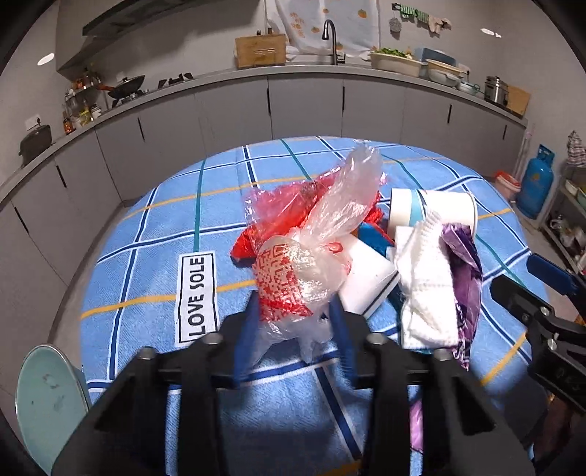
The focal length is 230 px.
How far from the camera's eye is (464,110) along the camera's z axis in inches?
43.62

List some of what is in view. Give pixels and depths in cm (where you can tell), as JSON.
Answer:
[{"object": "white sponge block", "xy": [366, 278], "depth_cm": 13.6}, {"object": "white paper towel", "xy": [425, 286], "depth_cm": 14.4}, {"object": "purple wrapper", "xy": [465, 278], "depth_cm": 13.8}, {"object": "pale green bin lid", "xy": [48, 399]}, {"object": "blue checked tablecloth", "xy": [154, 256], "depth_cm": 20.4}]

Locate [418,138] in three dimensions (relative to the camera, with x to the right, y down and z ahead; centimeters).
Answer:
(87.5, -71.8, 129.2)

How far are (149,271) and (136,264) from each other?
0.077ft

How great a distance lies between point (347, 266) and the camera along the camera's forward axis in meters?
0.129

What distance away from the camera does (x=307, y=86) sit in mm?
1056

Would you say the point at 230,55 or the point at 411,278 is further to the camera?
the point at 230,55

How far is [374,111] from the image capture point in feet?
3.837

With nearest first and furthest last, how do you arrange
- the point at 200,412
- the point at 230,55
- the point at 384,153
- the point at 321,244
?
the point at 200,412 → the point at 321,244 → the point at 384,153 → the point at 230,55

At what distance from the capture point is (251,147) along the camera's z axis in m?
0.406

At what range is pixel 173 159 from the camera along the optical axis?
1266mm

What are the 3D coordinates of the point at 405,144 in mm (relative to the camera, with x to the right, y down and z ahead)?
(772, -667, 1324)

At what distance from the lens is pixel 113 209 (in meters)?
1.295

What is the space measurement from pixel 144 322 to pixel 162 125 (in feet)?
4.595

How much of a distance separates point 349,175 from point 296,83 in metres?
1.229

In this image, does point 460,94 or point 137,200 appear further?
point 137,200

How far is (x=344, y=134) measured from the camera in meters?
1.274

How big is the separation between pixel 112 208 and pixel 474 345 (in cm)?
192.7
